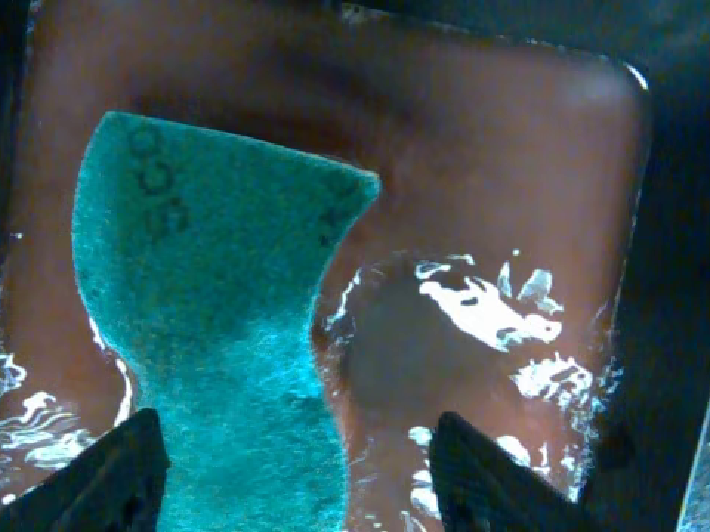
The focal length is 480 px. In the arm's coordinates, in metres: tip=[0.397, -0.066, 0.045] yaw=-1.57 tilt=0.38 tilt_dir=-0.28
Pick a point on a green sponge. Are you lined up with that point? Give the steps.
Green sponge: at (216, 213)
Where the gripper would land: (285, 401)
Offset right in the picture ~ -0.016 m
Offset up in the picture ~ 0.044 m
Picture right, in the arm's axes = (cos(yaw), sin(yaw)) = (cos(-1.57), sin(-1.57)) = (0.001, -1.000)
Picture up, in the arm's axes = (-sin(yaw), cos(yaw)) = (1.000, 0.001)
Move = offset right * picture right + offset up * picture up = -0.016 * (0.001, -1.000) + 0.044 * (1.000, 0.001) = (0.044, 0.016) m
Target = tip + move = (0.397, -0.066) + (0.044, 0.016) = (0.441, -0.050) m
Length of the move = sqrt(0.044**2 + 0.016**2) = 0.047 m
Lined up (within 0.02 m)? 0.047 >= 0.02, so no
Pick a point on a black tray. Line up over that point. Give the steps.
Black tray: at (694, 42)
Where the gripper would land: (285, 401)
Offset right in the picture ~ 0.099 m
Offset up in the picture ~ 0.087 m
Picture right, in the arm's axes = (cos(yaw), sin(yaw)) = (cos(-1.57), sin(-1.57)) = (0.001, -1.000)
Picture up, in the arm's axes = (-sin(yaw), cos(yaw)) = (1.000, 0.001)
Move = offset right * picture right + offset up * picture up = 0.099 * (0.001, -1.000) + 0.087 * (1.000, 0.001) = (0.087, -0.099) m
Target = tip + move = (0.397, -0.066) + (0.087, -0.099) = (0.484, -0.165) m
Length of the move = sqrt(0.087**2 + (-0.099)**2) = 0.132 m
Lined up to begin with (within 0.02 m)? 0.132 >= 0.02, so no
